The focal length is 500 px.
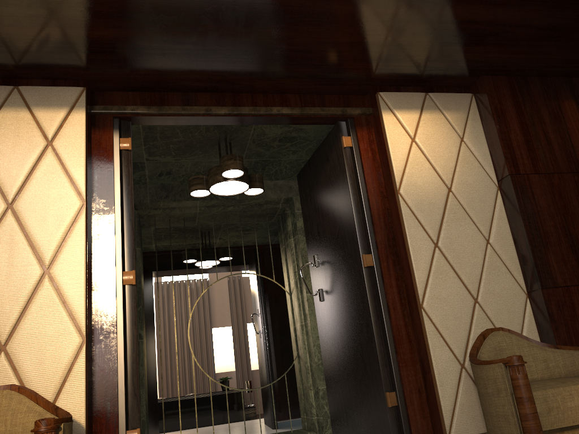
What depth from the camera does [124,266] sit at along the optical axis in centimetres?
231

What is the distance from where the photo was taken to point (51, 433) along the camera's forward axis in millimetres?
1456

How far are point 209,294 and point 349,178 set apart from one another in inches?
73.9

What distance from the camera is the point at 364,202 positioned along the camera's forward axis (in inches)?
105

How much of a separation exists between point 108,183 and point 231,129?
1.09 metres

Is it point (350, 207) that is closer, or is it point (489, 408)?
point (489, 408)

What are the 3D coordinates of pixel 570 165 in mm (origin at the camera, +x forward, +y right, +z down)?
(2753, 1541, -284)

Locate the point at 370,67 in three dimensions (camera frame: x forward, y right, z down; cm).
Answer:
(262, 42, -78)

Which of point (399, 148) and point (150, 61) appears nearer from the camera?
point (150, 61)

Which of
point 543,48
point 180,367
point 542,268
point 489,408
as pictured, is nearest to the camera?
point 489,408

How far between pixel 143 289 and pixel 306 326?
4.36 feet

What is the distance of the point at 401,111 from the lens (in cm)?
273

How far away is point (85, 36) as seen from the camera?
7.00 ft

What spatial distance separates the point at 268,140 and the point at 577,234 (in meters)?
1.96

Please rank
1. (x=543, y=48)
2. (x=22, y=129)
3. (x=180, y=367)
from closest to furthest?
1. (x=22, y=129)
2. (x=543, y=48)
3. (x=180, y=367)

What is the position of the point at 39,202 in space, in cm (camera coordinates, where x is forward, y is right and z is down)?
(215, -107, -6)

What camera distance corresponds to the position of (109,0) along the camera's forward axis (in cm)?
196

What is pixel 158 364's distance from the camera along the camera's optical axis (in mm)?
3832

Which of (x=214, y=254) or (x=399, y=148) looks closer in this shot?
(x=399, y=148)

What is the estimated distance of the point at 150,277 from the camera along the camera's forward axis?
4.03 meters

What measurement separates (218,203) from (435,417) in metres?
2.41

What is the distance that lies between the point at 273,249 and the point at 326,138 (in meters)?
1.58

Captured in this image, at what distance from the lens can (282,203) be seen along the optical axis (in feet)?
14.0
